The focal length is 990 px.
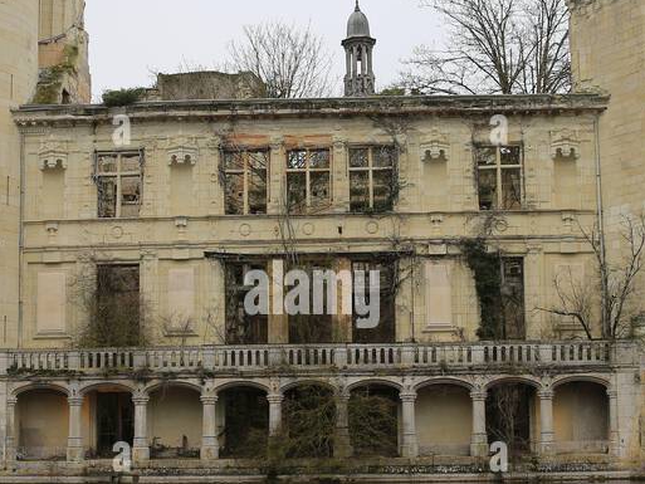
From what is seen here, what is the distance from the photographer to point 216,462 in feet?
90.6

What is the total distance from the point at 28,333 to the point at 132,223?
4839 millimetres

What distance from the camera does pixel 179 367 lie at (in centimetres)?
2869

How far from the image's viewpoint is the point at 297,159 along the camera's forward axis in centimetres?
3285

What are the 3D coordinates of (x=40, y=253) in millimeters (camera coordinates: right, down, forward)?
(-9053, 398, 31843)

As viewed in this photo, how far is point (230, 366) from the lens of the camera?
28.6 meters

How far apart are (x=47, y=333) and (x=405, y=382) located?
1155 centimetres

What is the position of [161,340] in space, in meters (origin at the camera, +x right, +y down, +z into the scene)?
(-5.10, 3.13, 31.14)

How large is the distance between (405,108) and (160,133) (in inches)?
312

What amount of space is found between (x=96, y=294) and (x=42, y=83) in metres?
8.28

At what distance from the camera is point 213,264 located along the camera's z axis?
31.8 meters

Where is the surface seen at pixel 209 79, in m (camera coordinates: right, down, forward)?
(-4.28, -6.02, 38.16)

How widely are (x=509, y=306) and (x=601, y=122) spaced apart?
647 centimetres

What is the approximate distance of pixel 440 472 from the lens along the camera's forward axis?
88.9 ft

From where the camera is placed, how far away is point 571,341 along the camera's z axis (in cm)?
2937

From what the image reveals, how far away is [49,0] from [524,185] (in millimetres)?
21272

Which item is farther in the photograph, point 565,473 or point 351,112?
point 351,112

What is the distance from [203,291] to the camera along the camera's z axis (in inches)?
1245

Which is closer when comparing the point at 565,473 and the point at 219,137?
the point at 565,473

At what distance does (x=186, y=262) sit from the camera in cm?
3183
